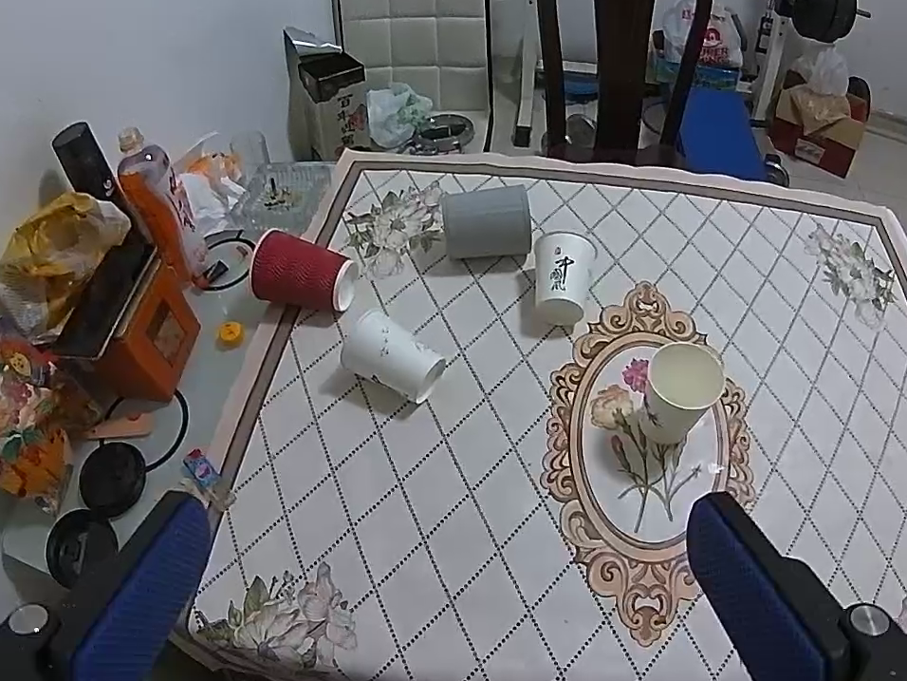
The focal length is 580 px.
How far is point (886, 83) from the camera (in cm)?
204.4
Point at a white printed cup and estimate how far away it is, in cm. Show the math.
Pixel: (561, 278)
Edge pixels: (564, 231), (564, 328)
Size in the image = 328 - 231 = 97 px
Physical size: about 10.9 cm
Distance = focal length * physical size / size in the image = 580 * 10.9 / 97 = 65.2 cm
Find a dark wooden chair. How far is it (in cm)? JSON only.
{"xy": [620, 52], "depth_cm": 125.6}
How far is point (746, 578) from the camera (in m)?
0.09
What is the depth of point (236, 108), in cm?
103.8
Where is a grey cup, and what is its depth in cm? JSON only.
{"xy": [486, 222], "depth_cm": 67.4}
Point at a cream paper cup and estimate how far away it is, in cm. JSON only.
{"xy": [678, 389], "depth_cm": 48.9}
